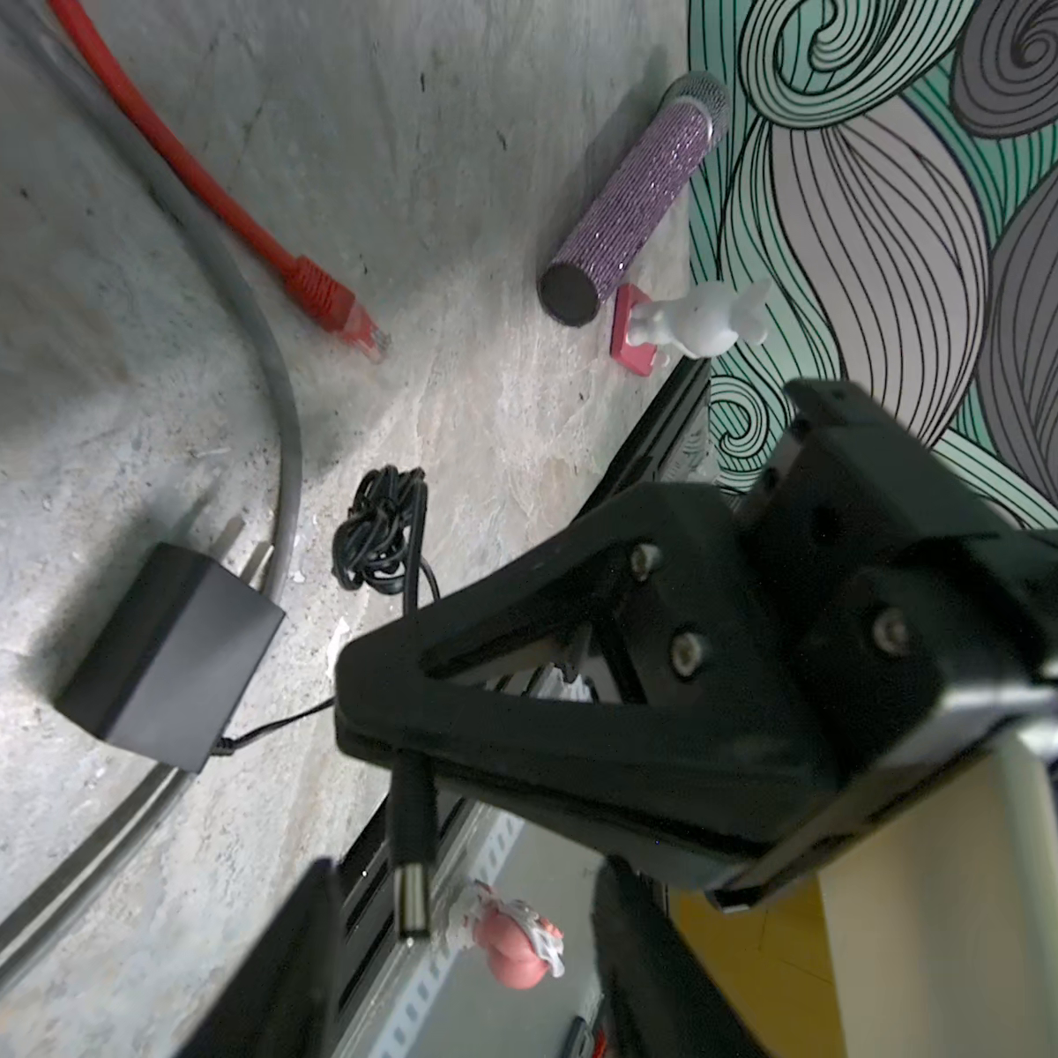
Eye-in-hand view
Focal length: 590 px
If a scanner moves across this frame right to left, which of the black adapter cube seen at 153,692 or the glittery microphone gets scanned earlier?
the glittery microphone
Comparing closeness to the camera, which of these claims is accurate: the glittery microphone is nearer or the black adapter cube seen at 153,692 is nearer?
the black adapter cube is nearer
Which way should the camera turn, left or right, for the black adapter cube seen at 153,692 to leave the frame before whatever is at the centre of the current view does?
right
Which of the glittery microphone or the black adapter cube seen at 153,692 could a straight wire from the camera reach using the shorter length?
the black adapter cube
